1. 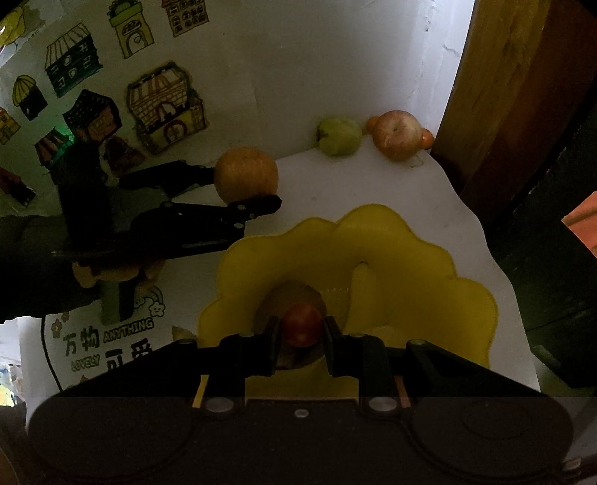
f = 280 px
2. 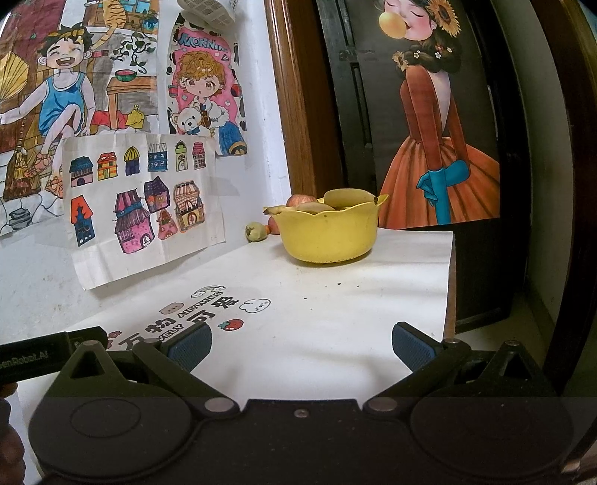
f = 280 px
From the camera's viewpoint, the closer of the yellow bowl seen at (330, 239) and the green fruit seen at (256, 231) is the yellow bowl.
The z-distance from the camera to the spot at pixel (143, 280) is 464 mm.
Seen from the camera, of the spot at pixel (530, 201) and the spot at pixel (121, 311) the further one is the spot at pixel (530, 201).
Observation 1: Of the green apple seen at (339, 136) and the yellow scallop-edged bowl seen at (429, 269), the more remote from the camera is the green apple.
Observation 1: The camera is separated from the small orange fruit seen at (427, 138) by 337 mm.
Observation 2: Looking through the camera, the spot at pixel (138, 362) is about 71 mm away.
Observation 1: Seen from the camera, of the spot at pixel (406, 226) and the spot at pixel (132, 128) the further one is the spot at pixel (132, 128).
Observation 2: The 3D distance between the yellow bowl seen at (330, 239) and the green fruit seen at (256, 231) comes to 328 mm.
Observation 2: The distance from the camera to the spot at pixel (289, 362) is 241 mm.
